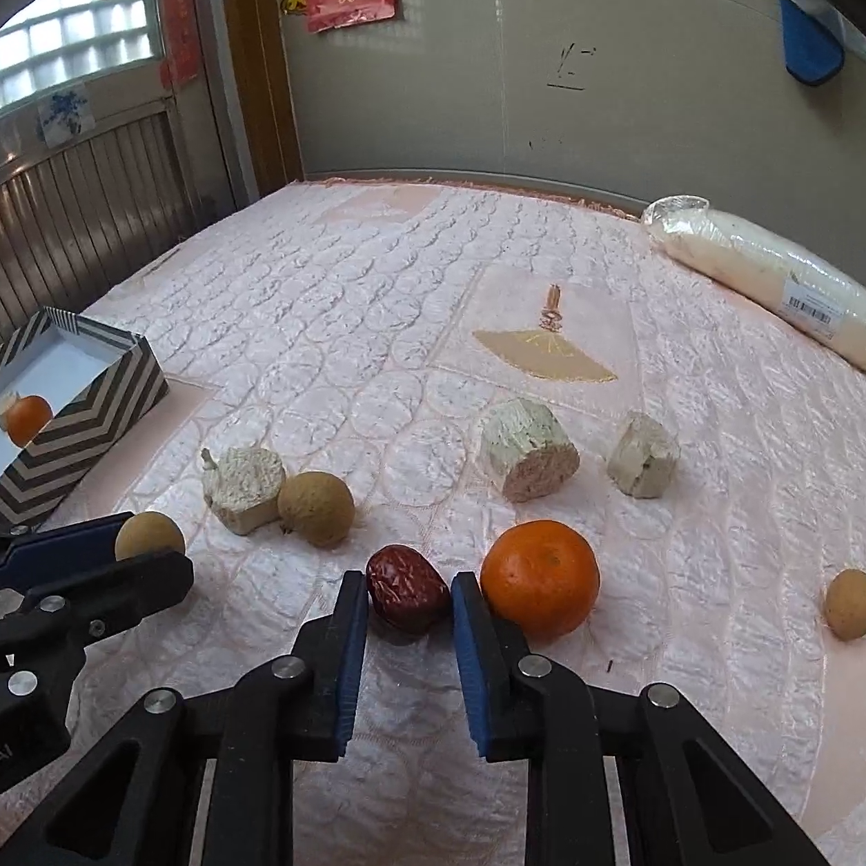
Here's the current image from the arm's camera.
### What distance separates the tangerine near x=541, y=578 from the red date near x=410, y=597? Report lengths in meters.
About 0.035 m.

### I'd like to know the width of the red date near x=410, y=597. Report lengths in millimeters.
About 20 mm.

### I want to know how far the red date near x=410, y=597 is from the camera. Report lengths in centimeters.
About 11.2 cm.

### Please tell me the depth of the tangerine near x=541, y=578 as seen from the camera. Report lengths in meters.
About 0.103 m.

